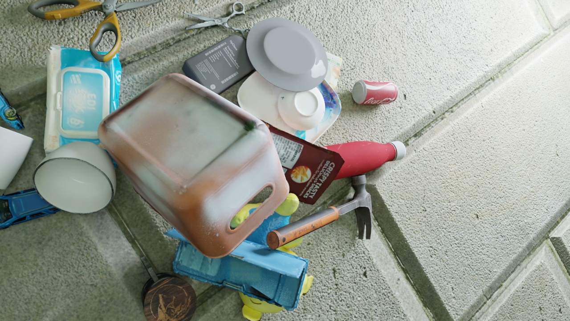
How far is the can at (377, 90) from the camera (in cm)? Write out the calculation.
Endpoints: (352, 91), (397, 94)
Actual span ≈ 10.5 cm
Span in pixels = √((397 − 352)² + (94 − 91)²) = 45 px
Focal length ≈ 410 px
Distance from the camera = focal length × actual span ÷ span in pixels = 410 × 10.5 ÷ 45 = 95.7 cm
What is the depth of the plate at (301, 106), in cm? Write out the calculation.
Endpoints: (277, 108), (325, 108)
Actual span ≈ 9.6 cm
Span in pixels = 325 − 277 = 48 px
Distance from the camera = focal length × actual span ÷ span in pixels = 410 × 9.6 ÷ 48 = 82.0 cm
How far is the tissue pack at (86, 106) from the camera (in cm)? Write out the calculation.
Endpoints: (52, 45), (52, 151)
Actual span ≈ 18.0 cm
Span in pixels = 151 − 45 = 106 px
Distance from the camera = focal length × actual span ÷ span in pixels = 410 × 18.0 ÷ 106 = 69.6 cm
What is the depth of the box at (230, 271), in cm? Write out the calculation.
Endpoints: (165, 232), (304, 278)
Actual span ≈ 24.2 cm
Span in pixels = √((304 − 165)² + (278 − 232)²) = 146 px
Distance from the camera = focal length × actual span ÷ span in pixels = 410 × 24.2 ÷ 146 = 68.0 cm
